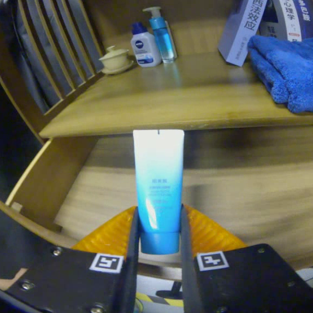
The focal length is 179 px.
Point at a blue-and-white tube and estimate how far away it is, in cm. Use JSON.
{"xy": [158, 178], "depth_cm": 12.3}
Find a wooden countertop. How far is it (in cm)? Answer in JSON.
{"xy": [167, 103], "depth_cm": 23.0}
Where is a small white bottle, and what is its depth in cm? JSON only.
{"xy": [145, 46], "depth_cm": 35.3}
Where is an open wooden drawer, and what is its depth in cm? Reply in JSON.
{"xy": [254, 195], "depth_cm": 20.7}
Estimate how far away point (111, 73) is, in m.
0.407
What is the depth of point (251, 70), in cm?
26.6
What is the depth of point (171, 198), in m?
0.122
